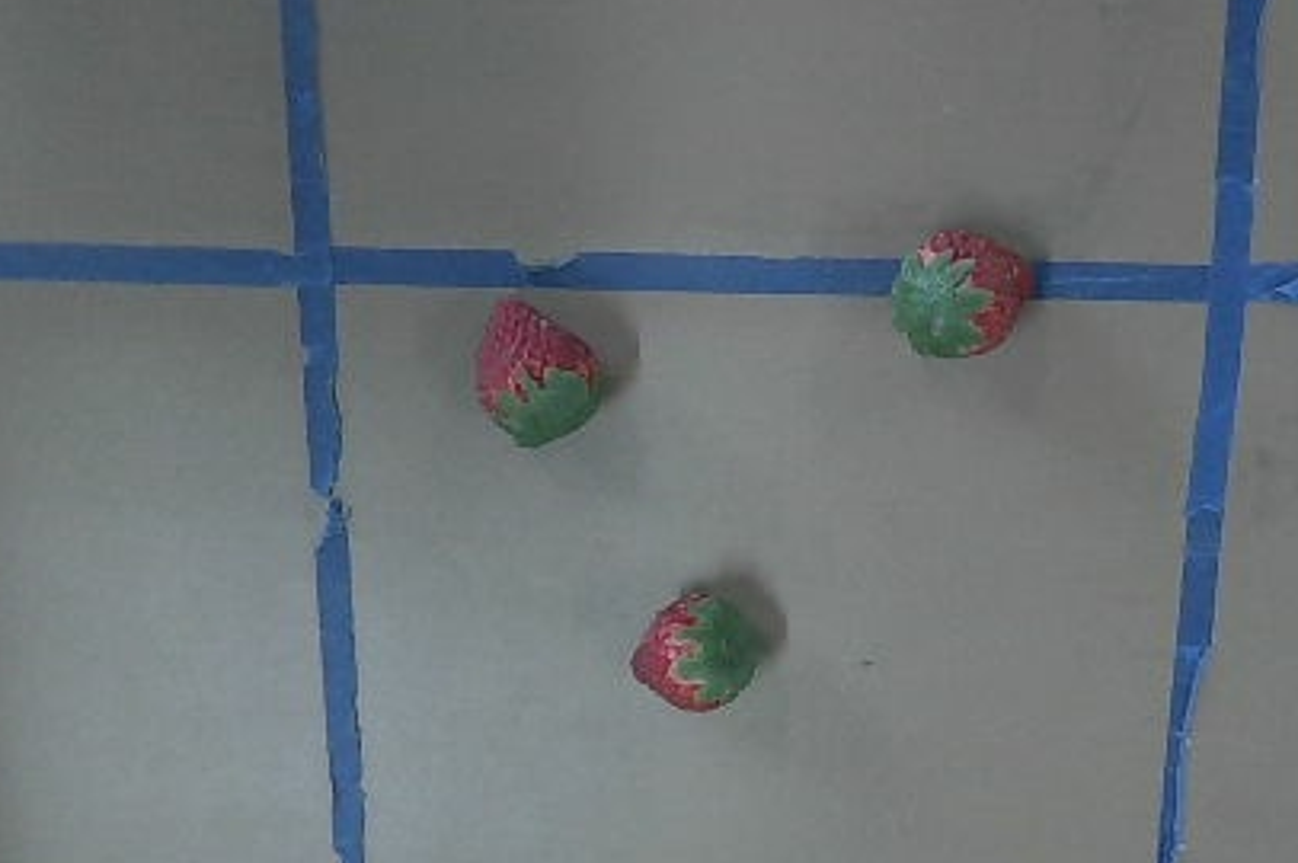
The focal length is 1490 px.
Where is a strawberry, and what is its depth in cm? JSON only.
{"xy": [538, 372], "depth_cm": 37.1}
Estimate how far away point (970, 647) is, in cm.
41.8
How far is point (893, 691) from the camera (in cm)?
42.2
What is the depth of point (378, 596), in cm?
41.8
